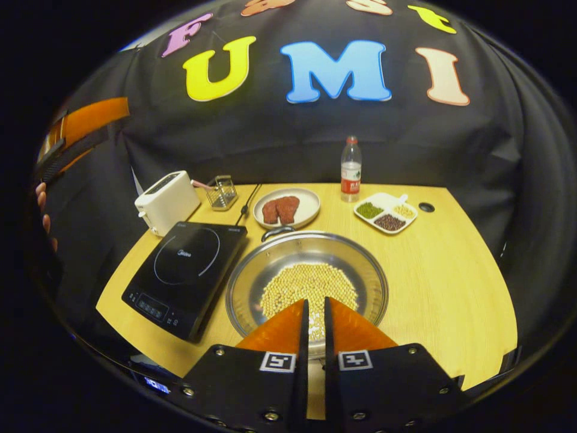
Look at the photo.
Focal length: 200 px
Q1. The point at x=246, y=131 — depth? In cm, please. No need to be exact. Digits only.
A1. 64

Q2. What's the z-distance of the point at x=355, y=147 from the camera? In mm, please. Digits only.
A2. 487

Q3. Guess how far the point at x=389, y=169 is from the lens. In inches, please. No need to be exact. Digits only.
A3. 24

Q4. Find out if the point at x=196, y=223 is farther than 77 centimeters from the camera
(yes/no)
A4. No.

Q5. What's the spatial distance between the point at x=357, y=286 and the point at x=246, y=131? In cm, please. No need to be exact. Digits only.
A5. 66

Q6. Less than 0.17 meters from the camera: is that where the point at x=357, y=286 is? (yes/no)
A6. No.

